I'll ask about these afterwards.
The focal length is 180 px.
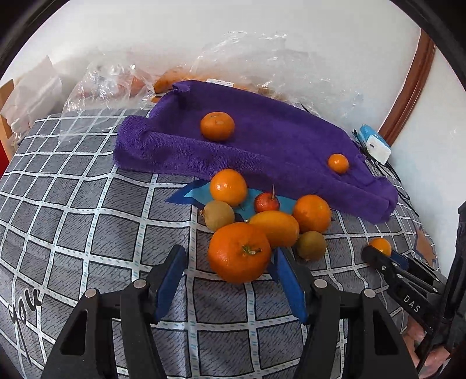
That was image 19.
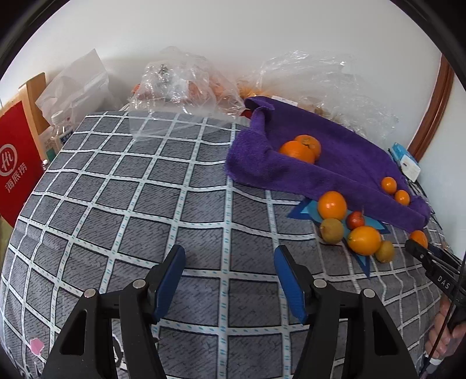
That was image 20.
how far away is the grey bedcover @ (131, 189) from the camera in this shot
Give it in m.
0.150
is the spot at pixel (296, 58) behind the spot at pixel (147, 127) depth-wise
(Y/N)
Y
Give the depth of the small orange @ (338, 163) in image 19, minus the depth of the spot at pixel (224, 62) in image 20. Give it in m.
-0.118
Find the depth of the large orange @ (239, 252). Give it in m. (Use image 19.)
0.102
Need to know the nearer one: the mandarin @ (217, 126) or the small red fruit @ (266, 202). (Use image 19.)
small red fruit
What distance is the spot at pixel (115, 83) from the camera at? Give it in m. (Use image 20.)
0.358
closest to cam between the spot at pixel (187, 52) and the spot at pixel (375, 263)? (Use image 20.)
spot at pixel (375, 263)
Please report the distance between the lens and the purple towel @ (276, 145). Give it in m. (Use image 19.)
0.238
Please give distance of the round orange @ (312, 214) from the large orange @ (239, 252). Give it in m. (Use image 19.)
0.081
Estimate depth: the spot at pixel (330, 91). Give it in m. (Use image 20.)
0.335
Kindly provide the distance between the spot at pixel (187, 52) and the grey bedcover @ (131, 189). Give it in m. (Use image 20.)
0.400
